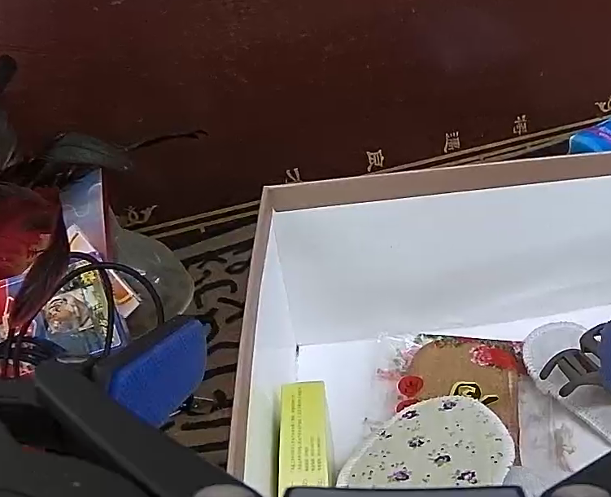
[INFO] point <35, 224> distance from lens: 31.1 centimeters.
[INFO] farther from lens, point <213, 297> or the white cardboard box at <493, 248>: Point <213, 297>.
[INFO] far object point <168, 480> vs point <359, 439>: Point <359, 439>.
